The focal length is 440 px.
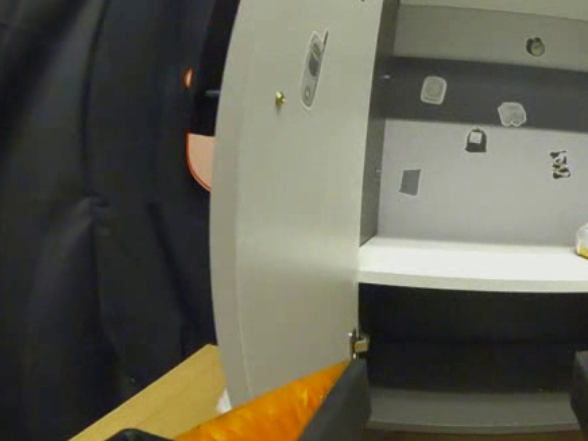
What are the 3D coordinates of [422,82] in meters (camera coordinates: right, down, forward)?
(0.191, -0.242, 0.615)

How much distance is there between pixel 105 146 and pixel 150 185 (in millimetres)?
148

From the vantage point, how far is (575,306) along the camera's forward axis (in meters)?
0.58

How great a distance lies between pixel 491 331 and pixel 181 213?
69.8cm

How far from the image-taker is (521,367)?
52.3cm

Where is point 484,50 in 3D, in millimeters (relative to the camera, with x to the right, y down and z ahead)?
(280, -300, 569)

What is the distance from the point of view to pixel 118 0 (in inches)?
34.41

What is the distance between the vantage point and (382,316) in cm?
69.3

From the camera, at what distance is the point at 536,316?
1.994 ft

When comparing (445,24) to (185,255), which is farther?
(185,255)

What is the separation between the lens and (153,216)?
1.01 m

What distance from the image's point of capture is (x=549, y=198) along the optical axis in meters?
0.59

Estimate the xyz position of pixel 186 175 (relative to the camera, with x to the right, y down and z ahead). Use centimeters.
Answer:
(-24.5, -10.2, 94.9)

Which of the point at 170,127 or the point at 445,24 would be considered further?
the point at 170,127

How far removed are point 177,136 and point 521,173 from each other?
2.356 ft

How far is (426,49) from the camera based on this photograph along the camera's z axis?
0.60 meters

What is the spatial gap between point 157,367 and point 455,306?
79.4 centimetres

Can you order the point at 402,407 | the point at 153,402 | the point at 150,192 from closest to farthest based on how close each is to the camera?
the point at 402,407
the point at 153,402
the point at 150,192

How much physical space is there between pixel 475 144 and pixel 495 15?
244mm

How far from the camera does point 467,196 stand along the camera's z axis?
2.068 ft

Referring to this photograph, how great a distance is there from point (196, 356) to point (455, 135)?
29.05 inches

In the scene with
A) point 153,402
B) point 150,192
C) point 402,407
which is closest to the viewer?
point 402,407
